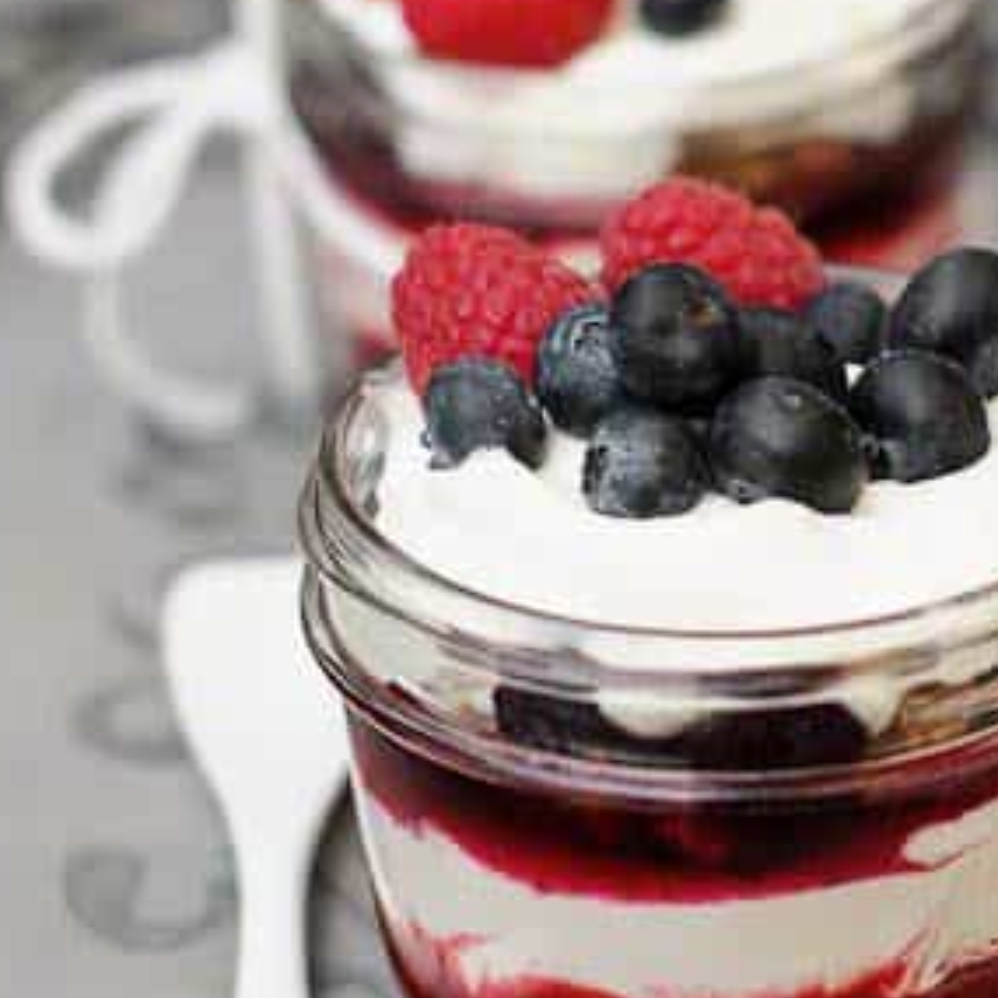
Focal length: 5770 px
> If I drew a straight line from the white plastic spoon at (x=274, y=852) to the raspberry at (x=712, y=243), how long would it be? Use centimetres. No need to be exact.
9 centimetres.
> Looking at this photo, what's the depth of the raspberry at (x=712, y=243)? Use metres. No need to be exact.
0.61 metres.
